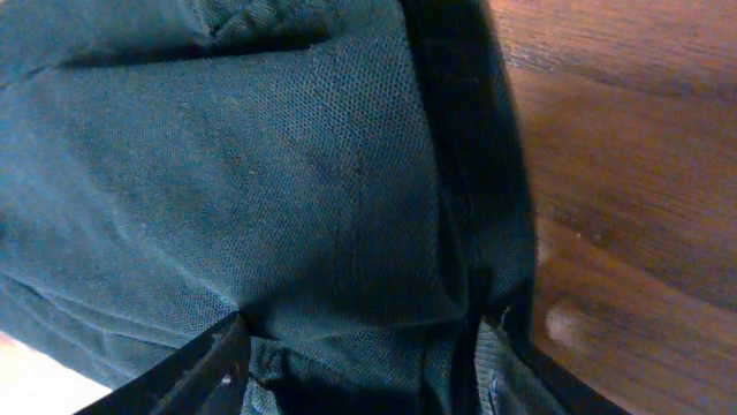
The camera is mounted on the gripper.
> Distance from the end of the fingers to the garment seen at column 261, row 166, please. (in mm) Tell me briefly.
Distance from the fingertips to the garment: 52 mm.
